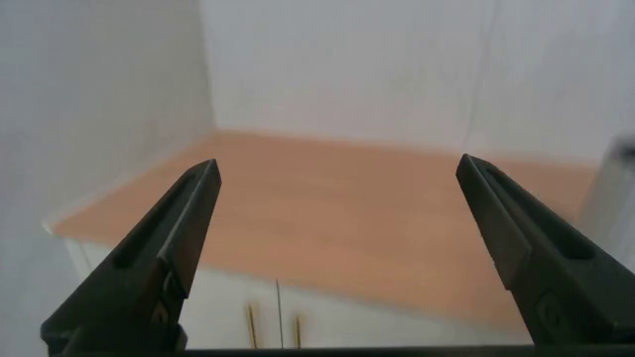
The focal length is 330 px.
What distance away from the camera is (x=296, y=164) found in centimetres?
77.2

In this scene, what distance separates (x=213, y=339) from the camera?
0.618 metres

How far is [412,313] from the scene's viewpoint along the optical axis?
17.55 inches

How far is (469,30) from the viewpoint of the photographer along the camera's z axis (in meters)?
0.785

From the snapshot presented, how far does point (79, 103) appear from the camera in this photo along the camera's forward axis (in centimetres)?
62.3

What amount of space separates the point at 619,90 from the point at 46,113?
1.239 meters

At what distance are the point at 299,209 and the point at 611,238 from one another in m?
0.442

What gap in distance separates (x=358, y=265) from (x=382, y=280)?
0.041 m

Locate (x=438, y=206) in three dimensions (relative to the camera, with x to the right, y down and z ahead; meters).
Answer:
(0.233, 0.047, 0.611)

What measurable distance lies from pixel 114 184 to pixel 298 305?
1.571 feet

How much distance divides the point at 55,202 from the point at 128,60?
1.113ft

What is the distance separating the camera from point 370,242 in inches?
20.31

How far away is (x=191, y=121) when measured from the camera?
3.102 ft

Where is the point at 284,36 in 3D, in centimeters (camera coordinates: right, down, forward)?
(-8.6, -40.2, 88.9)

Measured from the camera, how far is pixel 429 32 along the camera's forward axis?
806mm

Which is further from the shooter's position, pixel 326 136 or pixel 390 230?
pixel 326 136

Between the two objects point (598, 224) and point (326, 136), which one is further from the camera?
point (326, 136)

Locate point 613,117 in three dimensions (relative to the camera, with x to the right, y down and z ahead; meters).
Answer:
(0.756, -0.163, 0.804)

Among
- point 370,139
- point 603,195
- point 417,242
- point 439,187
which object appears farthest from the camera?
point 370,139

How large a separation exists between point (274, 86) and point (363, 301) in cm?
70.6

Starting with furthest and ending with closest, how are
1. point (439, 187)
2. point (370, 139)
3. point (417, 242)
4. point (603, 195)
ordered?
point (370, 139), point (439, 187), point (417, 242), point (603, 195)

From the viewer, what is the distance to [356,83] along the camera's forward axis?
0.906 m

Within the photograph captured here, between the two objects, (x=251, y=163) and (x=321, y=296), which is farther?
(x=251, y=163)
